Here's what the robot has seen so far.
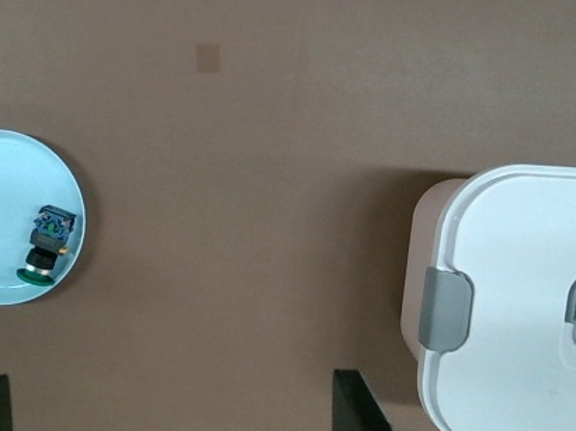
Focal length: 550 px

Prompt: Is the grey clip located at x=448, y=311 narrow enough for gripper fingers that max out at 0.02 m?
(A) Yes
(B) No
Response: B

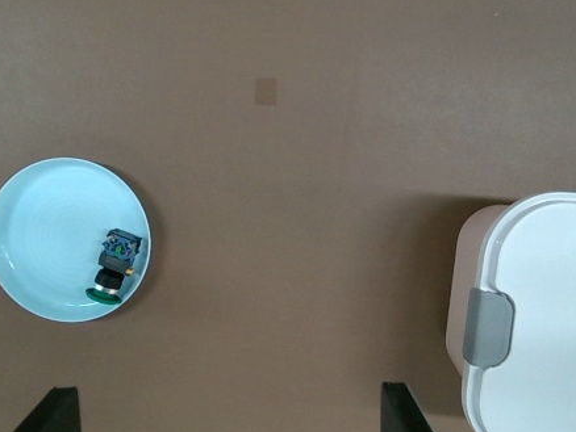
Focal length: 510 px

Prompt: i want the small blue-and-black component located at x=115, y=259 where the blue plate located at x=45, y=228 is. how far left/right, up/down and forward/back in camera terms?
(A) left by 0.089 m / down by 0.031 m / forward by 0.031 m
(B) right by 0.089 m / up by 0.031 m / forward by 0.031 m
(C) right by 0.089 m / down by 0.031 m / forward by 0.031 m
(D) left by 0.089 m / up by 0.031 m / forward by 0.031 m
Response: D

